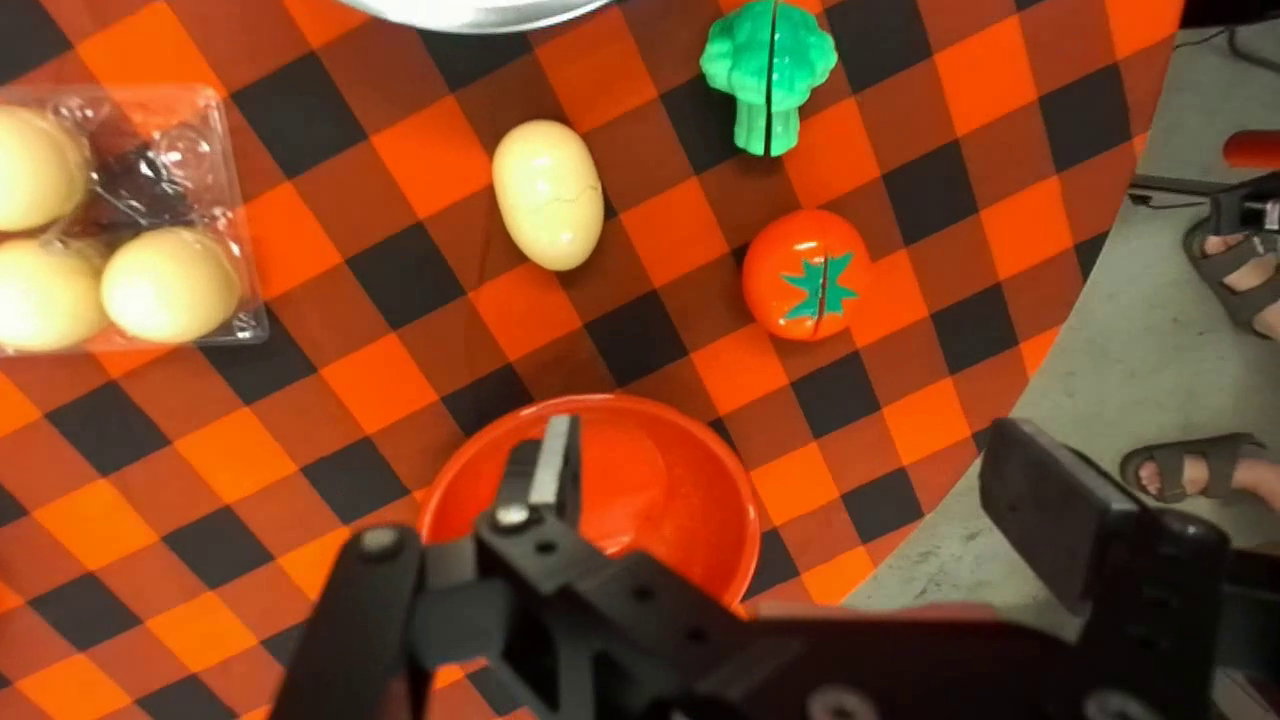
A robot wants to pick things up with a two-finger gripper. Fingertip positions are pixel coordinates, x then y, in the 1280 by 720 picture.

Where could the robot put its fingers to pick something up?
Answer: [[741, 334], [851, 198]]

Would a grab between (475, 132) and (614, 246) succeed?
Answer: Yes

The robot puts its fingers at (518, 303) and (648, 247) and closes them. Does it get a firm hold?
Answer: No

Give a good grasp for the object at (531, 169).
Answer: [[480, 217], [619, 165]]

